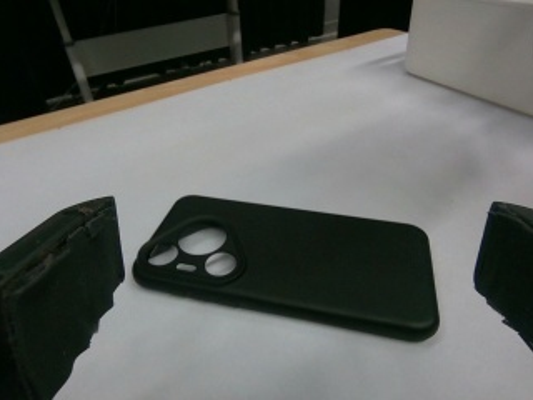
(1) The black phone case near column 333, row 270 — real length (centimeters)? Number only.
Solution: 16.2
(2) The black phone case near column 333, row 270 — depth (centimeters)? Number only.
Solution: 19.8
